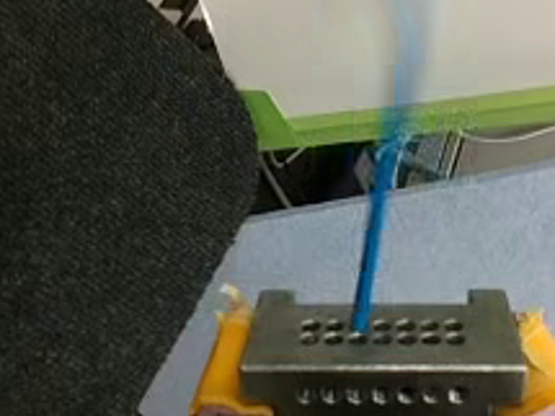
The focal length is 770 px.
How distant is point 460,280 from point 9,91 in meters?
0.26

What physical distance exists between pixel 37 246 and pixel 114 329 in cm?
6.0

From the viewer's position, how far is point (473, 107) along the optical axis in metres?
0.42

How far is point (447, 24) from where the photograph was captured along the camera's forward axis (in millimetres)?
377

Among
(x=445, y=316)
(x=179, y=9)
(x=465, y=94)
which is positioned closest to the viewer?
(x=445, y=316)

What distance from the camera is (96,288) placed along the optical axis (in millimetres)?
410

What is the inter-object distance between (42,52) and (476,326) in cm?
33.5

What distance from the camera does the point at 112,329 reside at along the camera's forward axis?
1.362 ft

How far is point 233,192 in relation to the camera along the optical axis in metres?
0.47

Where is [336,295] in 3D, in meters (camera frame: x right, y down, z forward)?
(0.037, 0.055, 0.483)

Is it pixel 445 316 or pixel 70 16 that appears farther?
pixel 70 16

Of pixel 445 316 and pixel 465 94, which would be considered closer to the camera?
pixel 445 316

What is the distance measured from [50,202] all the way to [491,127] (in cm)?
23.8

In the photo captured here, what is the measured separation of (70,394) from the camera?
401 mm

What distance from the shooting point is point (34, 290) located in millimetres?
388

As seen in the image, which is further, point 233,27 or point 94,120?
point 233,27

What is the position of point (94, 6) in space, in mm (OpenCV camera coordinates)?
(-95, -106, 429)

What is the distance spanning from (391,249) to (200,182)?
0.381ft

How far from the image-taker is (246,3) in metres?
0.44

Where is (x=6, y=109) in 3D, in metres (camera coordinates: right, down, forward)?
(-0.128, -0.046, 0.391)

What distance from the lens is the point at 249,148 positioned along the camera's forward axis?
0.48 meters

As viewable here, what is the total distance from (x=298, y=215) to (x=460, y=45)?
5.34 inches

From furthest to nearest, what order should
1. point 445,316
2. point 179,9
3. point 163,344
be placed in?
point 179,9
point 163,344
point 445,316
